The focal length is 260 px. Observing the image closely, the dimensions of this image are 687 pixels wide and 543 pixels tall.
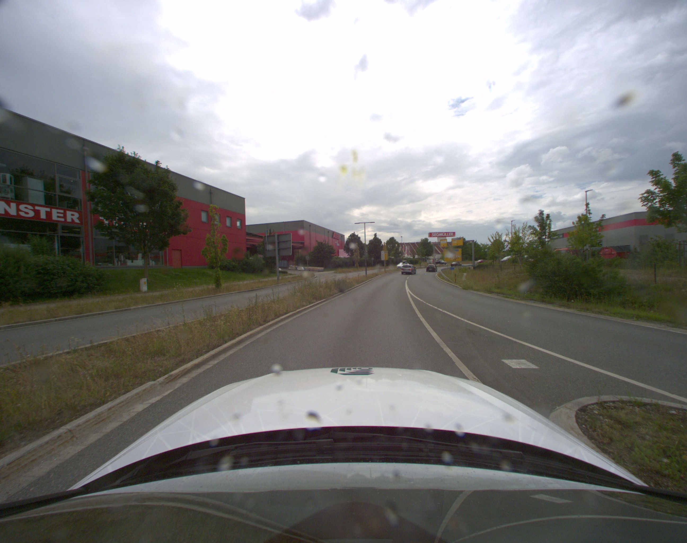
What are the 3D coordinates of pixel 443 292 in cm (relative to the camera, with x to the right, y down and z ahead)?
(667, 154, 1797)

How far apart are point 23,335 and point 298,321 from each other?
686cm

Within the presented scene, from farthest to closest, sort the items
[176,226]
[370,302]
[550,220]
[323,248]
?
[323,248]
[550,220]
[176,226]
[370,302]

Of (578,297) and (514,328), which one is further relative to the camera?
(578,297)

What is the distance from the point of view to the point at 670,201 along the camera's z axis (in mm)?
14446

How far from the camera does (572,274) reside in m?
14.1

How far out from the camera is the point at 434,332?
21.0 feet

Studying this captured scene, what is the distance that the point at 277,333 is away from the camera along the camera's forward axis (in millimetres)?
6330

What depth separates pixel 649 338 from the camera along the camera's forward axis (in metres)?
6.10

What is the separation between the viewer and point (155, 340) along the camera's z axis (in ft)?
18.6

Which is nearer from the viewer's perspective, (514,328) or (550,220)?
(514,328)

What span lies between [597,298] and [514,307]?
610 cm

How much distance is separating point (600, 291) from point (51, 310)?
24862mm

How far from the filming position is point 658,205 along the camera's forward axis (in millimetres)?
14765

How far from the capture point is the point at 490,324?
755 centimetres

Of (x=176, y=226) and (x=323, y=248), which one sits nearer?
(x=176, y=226)

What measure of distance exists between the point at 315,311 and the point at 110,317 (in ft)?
23.9

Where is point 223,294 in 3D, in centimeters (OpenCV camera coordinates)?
(-777, 148, 1595)

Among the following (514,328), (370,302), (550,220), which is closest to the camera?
(514,328)

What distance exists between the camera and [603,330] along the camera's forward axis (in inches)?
274

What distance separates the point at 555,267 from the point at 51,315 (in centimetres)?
2230

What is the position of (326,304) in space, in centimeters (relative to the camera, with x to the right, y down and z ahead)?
(-97, 153, 1168)

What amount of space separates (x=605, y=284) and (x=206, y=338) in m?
18.6
